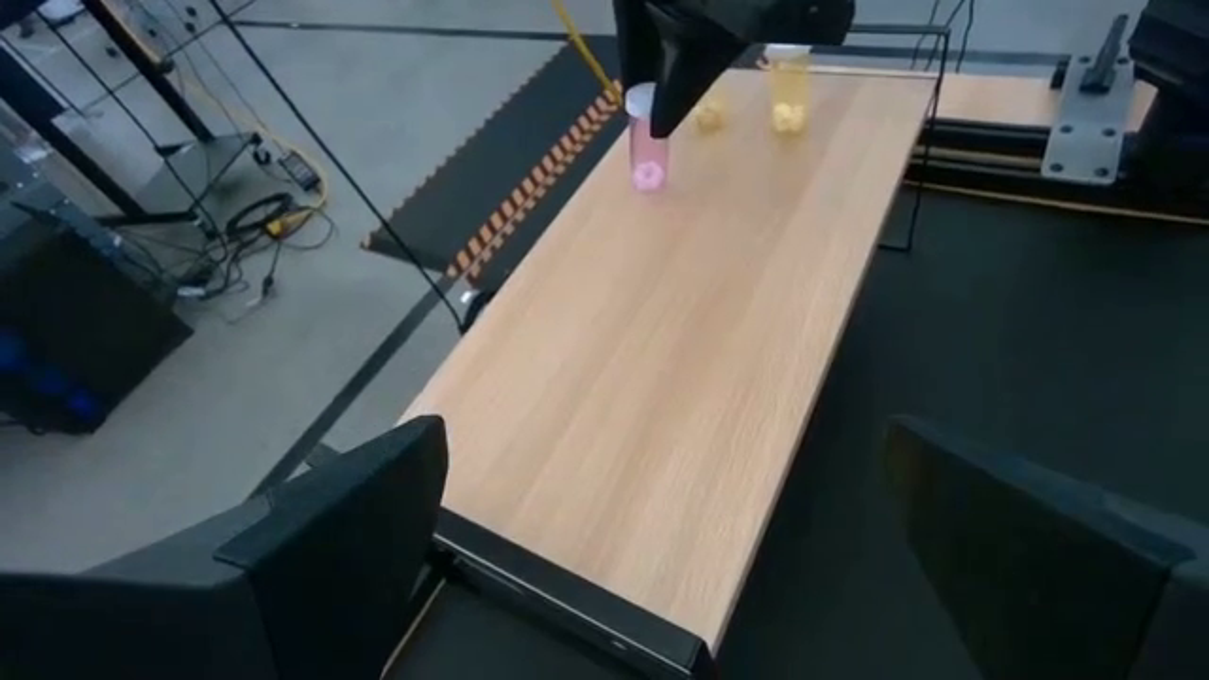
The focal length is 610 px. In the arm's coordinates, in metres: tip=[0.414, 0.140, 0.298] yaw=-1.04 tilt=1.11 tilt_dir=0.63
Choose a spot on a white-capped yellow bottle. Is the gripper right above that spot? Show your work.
White-capped yellow bottle: at (786, 85)
Spot straight below the gripper: below the image
Gap right in the image ≈ 0.086 m
Gap up in the image ≈ 0.328 m
Image right, in the arm's axes = (cos(yaw), sin(yaw)) = (cos(-1.04), sin(-1.04)) = (0.506, -0.862)
Image up, in the arm's axes = (-sin(yaw), cos(yaw)) = (0.862, 0.506)
Move = gap right * image right + gap up * image up = 0.086 * (0.506, -0.862) + 0.328 * (0.862, 0.506) = (0.326, 0.092) m
Target = tip + move = (0.414, 0.140) + (0.326, 0.092) = (0.740, 0.232) m
Distance to move = sqrt(0.326^2 + 0.092^2) = 0.339 m
Lined up (within 0.02 m)? 0.339 >= 0.02, so no
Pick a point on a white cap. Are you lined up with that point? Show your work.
White cap: at (639, 95)
Spot straight below the gripper: below the image
Gap right in the image ≈ -0.005 m
Gap up in the image ≈ 0.270 m
Image right, in the arm's axes = (cos(yaw), sin(yaw)) = (cos(-1.04), sin(-1.04)) = (0.506, -0.862)
Image up, in the arm's axes = (-sin(yaw), cos(yaw)) = (0.862, 0.506)
Move = gap right * image right + gap up * image up = -0.005 * (0.506, -0.862) + 0.270 * (0.862, 0.506) = (0.230, 0.141) m
Target = tip + move = (0.414, 0.140) + (0.230, 0.141) = (0.644, 0.281) m
Distance to move = sqrt(0.230^2 + 0.141^2) = 0.270 m
Lined up (within 0.02 m)? 0.270 >= 0.02, so no
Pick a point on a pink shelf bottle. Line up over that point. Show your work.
Pink shelf bottle: at (648, 150)
Spot straight below the gripper: below the image
Gap right in the image ≈ -0.006 m
Gap up in the image ≈ 0.270 m
Image right, in the arm's axes = (cos(yaw), sin(yaw)) = (cos(-1.04), sin(-1.04)) = (0.506, -0.862)
Image up, in the arm's axes = (-sin(yaw), cos(yaw)) = (0.862, 0.506)
Move = gap right * image right + gap up * image up = -0.006 * (0.506, -0.862) + 0.270 * (0.862, 0.506) = (0.230, 0.142) m
Target = tip + move = (0.414, 0.140) + (0.230, 0.142) = (0.644, 0.282) m
Distance to move = sqrt(0.230^2 + 0.142^2) = 0.270 m
Lined up already (within 0.02 m)? 0.270 >= 0.02, so no
